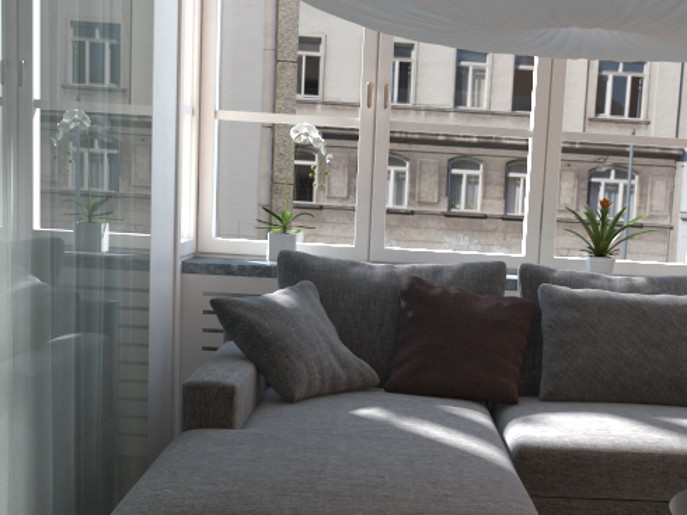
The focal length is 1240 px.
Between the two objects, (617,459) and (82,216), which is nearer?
(82,216)

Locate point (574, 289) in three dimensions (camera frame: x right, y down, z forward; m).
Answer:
(0.81, 0.11, 4.33)

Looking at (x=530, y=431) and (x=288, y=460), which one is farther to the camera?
(x=530, y=431)

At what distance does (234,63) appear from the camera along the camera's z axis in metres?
62.4

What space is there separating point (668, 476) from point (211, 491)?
1.46 meters

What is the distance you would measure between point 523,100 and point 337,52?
954 centimetres

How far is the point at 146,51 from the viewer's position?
3.97 meters

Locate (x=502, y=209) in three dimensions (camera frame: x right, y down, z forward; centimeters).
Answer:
(760, -226, 5938)

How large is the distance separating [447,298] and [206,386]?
1104mm

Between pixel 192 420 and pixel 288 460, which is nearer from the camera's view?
pixel 288 460

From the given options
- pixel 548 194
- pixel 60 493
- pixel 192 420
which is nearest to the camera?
pixel 60 493

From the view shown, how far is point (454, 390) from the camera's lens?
4.12m

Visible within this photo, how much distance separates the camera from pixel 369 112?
197 inches

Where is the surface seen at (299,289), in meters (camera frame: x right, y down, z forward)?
(-0.15, 0.11, 4.28)

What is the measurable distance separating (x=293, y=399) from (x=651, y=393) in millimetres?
1229

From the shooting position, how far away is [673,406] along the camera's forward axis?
415cm

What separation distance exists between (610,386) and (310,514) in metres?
1.79

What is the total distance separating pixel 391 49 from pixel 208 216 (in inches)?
38.6

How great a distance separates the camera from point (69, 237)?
308 centimetres

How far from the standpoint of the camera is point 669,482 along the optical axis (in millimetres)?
3517

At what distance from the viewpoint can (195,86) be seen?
4973 mm

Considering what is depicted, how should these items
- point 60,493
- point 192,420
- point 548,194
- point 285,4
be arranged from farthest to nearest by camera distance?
point 285,4
point 548,194
point 192,420
point 60,493

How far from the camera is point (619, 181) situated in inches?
2256
